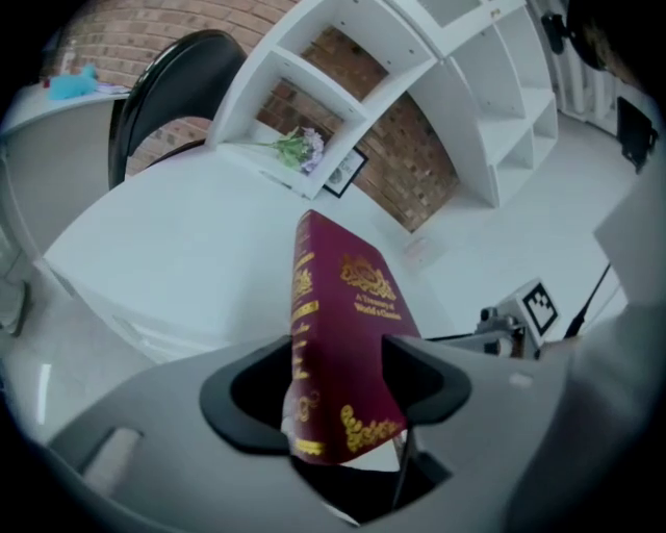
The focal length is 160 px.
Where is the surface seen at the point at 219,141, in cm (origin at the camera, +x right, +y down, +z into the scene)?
(-26.4, -27.4, 25.5)

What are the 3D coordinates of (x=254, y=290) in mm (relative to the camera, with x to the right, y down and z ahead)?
(-83, 31, 150)

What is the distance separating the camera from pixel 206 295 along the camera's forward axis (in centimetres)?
11.5

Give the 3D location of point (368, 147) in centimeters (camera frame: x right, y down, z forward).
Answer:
(14.5, -48.9, 57.8)

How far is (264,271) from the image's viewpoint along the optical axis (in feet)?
0.573

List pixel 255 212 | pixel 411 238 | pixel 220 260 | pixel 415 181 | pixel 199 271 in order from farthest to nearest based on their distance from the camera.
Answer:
pixel 411 238 > pixel 415 181 > pixel 255 212 > pixel 220 260 > pixel 199 271

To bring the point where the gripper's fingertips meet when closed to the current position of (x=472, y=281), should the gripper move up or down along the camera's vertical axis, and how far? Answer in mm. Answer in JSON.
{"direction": "down", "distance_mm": 40}

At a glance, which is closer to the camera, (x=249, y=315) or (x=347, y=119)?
(x=249, y=315)

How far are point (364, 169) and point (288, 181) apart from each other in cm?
43.5

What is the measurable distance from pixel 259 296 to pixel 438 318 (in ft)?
1.933

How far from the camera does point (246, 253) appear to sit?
0.171 m

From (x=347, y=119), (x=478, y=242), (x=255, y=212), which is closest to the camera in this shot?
(x=255, y=212)

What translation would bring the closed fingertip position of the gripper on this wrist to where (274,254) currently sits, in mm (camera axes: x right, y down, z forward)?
(-89, -62, 92)

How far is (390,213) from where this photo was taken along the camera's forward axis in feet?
2.805

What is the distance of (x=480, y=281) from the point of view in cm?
55.6

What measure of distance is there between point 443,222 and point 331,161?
745 mm

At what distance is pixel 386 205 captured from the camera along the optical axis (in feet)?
2.662

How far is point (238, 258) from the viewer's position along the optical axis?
0.525 feet

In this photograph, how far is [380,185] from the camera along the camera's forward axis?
2.365ft

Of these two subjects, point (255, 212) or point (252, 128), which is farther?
point (252, 128)

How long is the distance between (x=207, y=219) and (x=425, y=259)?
92.1cm

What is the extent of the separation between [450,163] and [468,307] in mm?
747

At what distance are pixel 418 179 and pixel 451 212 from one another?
0.263 m

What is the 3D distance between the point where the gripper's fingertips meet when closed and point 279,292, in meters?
0.095

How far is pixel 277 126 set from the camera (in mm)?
462

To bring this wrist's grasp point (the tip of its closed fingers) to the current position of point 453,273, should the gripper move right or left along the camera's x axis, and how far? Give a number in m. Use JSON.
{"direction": "right", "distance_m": 0.571}

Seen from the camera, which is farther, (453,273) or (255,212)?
(453,273)
